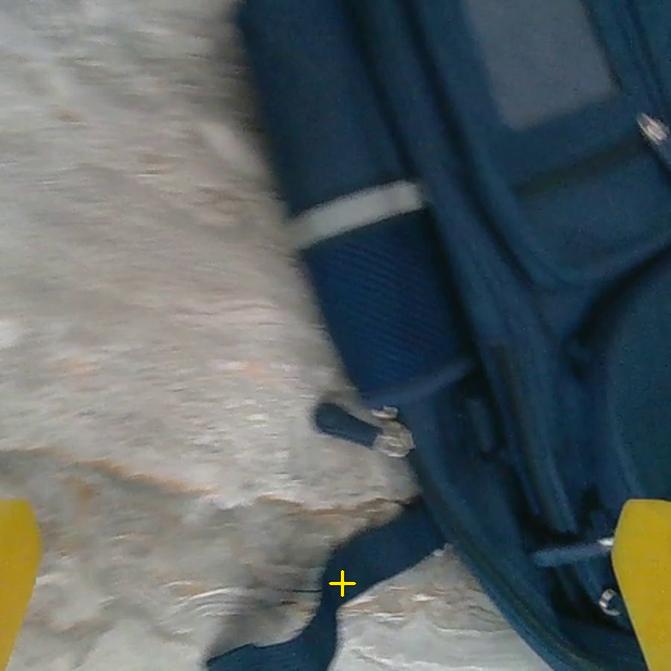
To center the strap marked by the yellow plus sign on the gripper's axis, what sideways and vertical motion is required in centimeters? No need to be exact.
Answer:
right by 1cm, down by 14cm
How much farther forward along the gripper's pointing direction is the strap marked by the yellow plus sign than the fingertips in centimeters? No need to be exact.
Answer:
10cm
